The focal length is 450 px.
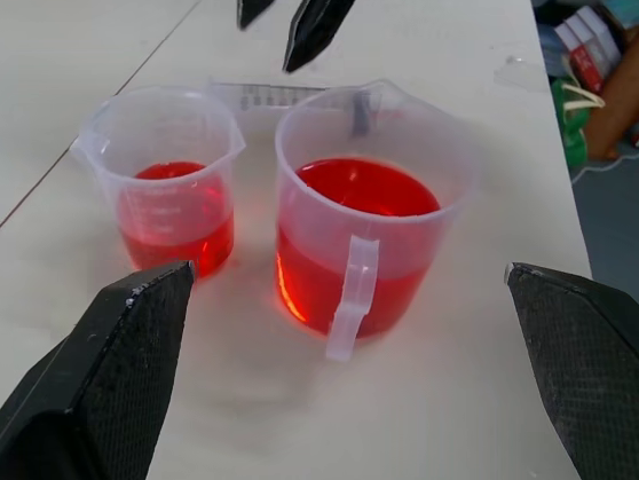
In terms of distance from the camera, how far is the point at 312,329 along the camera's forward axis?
0.835 feet

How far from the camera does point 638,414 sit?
6.3 cm

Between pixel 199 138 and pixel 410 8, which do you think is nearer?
pixel 199 138

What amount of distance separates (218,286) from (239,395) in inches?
2.65

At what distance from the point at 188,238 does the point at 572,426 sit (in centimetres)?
19.9

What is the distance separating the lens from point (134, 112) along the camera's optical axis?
240mm

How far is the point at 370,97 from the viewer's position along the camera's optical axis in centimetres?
23.2

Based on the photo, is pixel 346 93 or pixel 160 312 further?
pixel 346 93

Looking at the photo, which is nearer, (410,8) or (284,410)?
(284,410)

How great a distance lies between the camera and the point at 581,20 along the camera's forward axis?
1293 millimetres

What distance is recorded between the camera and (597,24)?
1261mm

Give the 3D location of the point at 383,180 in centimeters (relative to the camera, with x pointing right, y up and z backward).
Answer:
(3.5, 3.2, -24.9)

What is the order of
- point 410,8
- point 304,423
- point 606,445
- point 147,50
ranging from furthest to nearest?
point 410,8
point 147,50
point 304,423
point 606,445

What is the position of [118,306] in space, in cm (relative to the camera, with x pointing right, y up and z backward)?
(-3.2, -1.1, -7.1)

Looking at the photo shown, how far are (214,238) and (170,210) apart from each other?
3.6cm

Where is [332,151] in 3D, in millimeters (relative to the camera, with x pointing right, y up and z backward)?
(7, 50, -257)

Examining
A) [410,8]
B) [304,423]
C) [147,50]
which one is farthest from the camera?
[410,8]

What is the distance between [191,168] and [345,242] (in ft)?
0.395

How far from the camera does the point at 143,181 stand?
0.670 feet

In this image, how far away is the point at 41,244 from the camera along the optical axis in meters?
0.269

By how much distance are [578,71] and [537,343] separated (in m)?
1.516

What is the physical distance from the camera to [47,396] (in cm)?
5.6

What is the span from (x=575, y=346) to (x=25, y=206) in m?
0.314
